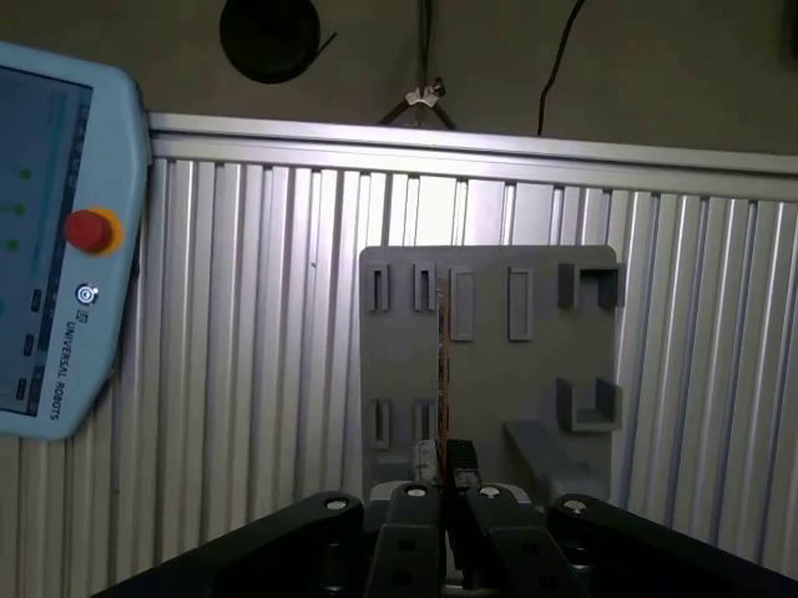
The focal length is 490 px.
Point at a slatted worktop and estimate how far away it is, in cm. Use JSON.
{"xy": [251, 373], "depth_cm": 40.9}
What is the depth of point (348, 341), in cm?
40.8
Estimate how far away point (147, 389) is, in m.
0.409
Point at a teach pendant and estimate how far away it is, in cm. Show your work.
Location: (50, 237)
Endpoints: (76, 59), (76, 430)
Apparent span = 430 - 59 = 371 px
Actual span ~ 28.3 cm
Distance = focal length * actual span / apparent span = 490 * 28.3 / 371 = 37.4 cm
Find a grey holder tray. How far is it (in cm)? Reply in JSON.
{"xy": [500, 373], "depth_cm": 40.0}
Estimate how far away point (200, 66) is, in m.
1.181
